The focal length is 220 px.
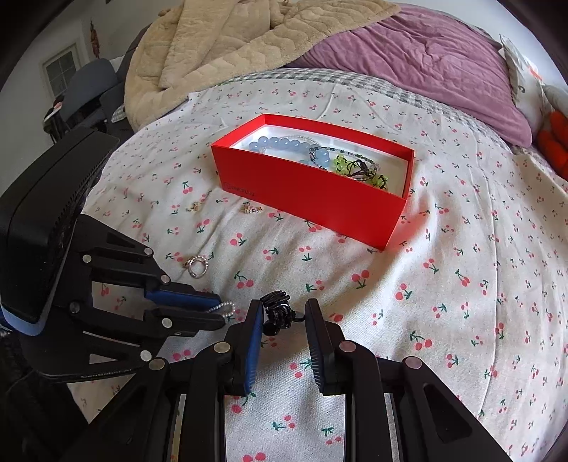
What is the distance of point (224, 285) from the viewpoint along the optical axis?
16.9cm

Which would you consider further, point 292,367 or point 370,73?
point 370,73

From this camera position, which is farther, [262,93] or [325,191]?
[262,93]

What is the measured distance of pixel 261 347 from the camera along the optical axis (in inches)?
5.33

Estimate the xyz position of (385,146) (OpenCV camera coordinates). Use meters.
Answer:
(0.101, -0.105, 0.187)

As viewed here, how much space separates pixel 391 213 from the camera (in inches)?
5.61

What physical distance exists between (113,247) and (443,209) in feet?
1.023

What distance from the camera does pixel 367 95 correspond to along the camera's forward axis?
0.309 meters

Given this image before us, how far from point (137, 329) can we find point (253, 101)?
17.62 inches

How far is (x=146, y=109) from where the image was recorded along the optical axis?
50.2 centimetres

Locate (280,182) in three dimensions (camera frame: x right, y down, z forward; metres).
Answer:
(-0.003, -0.057, 0.180)

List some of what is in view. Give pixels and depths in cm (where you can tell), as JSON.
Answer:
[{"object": "beige blanket", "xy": [231, 46]}, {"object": "red box", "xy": [309, 198], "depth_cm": 17.6}, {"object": "chair", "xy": [85, 92]}, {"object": "small pearl ring", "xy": [225, 308]}]

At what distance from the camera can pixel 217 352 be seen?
0.076 meters

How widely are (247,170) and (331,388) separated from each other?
0.592ft

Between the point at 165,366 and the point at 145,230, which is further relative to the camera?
the point at 145,230

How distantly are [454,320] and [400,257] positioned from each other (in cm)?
7.1

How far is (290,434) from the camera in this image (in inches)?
3.86

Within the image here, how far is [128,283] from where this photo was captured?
0.127 meters
